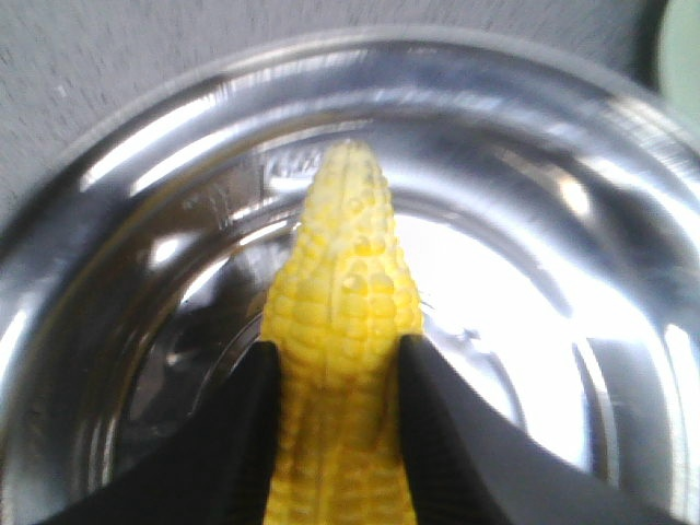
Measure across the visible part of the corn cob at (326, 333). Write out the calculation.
Physical size: about 3.2 cm
Opposite edges: (261, 333), (408, 333)
Size in pixels = 408 - 261 = 147 px
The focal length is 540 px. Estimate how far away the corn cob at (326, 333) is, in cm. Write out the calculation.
Distance from the camera = focal length * physical size / size in pixels = 540 * 3.2 / 147 = 11.8 cm
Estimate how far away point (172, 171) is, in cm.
14.6
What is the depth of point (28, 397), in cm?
14.7
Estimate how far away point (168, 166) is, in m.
0.145
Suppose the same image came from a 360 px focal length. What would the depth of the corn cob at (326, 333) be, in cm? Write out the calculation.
Distance from the camera = focal length * physical size / size in pixels = 360 * 3.2 / 147 = 7.8 cm
